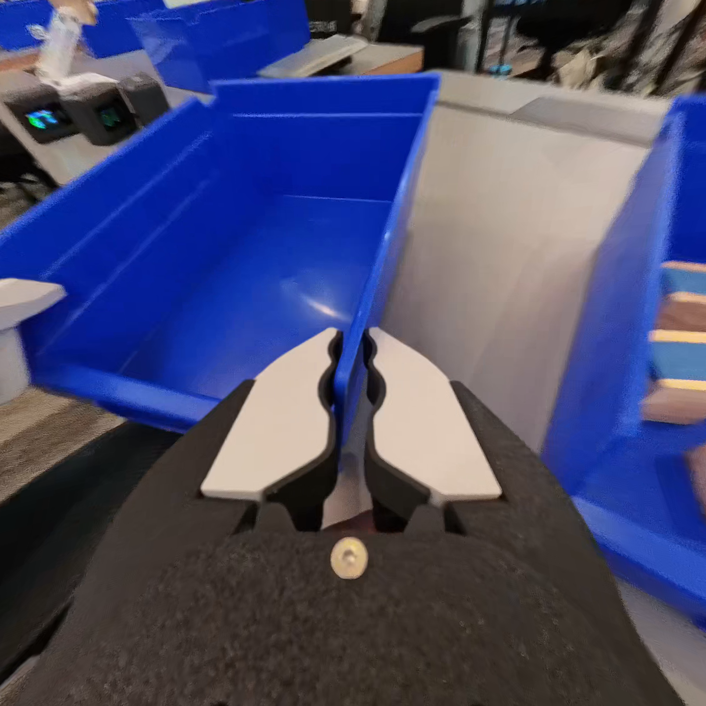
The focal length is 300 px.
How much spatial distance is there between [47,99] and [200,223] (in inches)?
19.00

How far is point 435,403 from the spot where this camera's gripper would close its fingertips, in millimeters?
67

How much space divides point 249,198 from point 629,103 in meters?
0.602

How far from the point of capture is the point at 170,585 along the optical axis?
0.046 metres

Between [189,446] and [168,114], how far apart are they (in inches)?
11.70

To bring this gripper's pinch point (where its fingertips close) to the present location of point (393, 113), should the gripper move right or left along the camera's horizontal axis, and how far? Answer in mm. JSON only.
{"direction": "right", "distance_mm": 35}

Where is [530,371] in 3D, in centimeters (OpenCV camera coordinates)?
(12.5, 1.3, 20.9)

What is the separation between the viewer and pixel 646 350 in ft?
0.313

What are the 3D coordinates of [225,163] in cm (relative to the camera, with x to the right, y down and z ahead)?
(-12.4, -18.5, 28.9)

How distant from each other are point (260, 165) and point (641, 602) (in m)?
0.431

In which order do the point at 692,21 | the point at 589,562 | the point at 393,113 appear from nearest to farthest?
the point at 589,562
the point at 393,113
the point at 692,21

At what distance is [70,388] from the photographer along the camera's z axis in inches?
6.02

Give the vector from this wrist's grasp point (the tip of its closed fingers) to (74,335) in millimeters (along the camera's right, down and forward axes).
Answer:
(-183, -2, 51)

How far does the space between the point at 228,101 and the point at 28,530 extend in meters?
0.366

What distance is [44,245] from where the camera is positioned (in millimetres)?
176

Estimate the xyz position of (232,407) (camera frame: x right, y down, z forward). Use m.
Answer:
(-0.034, 0.015, 0.084)

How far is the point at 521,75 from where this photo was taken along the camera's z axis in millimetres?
2351

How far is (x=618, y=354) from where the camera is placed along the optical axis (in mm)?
111

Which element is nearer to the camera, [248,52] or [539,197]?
[539,197]

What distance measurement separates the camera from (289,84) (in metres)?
0.257

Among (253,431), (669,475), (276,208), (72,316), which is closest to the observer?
(253,431)

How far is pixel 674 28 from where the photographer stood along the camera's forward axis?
1624mm

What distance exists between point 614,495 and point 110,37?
5.100 ft

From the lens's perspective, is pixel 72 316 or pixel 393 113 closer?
pixel 72 316

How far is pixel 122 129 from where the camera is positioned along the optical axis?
0.467 meters

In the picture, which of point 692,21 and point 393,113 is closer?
point 393,113

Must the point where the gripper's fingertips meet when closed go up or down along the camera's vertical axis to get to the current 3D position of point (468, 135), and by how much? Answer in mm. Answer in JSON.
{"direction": "up", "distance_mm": 313}
